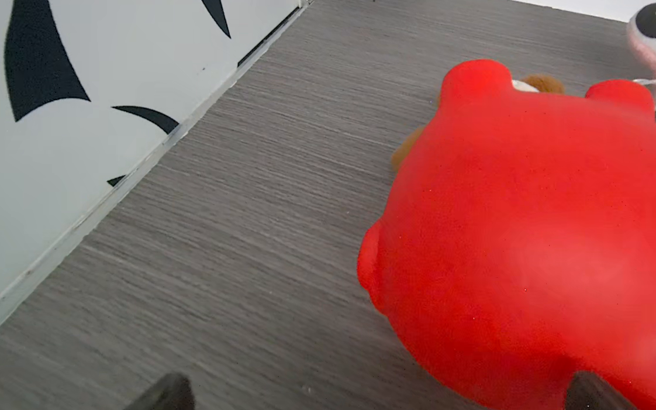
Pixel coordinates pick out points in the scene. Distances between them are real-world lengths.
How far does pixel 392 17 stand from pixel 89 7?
0.793 ft

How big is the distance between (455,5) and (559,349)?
14.34 inches

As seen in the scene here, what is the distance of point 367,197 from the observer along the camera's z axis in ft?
0.759

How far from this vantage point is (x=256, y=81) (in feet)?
1.019

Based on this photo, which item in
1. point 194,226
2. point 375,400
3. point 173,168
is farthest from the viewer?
point 173,168

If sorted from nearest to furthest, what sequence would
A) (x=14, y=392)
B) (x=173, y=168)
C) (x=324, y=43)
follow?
(x=14, y=392) < (x=173, y=168) < (x=324, y=43)

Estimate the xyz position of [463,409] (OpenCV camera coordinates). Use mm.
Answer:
(55, 76, 157)

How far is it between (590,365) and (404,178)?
64 millimetres

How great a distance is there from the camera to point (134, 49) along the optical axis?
0.302m

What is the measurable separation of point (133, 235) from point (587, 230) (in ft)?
0.720

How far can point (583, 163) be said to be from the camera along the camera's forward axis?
0.301 ft

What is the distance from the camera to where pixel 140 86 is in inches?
12.39

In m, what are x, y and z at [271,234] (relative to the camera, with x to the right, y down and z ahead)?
(-0.029, 0.014, 0.221)

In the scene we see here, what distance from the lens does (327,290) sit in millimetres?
196

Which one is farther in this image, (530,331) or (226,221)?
(226,221)

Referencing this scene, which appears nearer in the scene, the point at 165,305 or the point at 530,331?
the point at 530,331

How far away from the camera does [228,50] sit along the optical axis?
0.384 metres

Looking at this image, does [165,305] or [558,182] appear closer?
[558,182]

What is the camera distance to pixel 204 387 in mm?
175

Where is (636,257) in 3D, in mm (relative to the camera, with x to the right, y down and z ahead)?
(69, 11, 82)

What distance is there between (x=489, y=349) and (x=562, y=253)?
1.09 inches

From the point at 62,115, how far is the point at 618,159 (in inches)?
12.11

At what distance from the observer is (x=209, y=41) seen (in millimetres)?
359
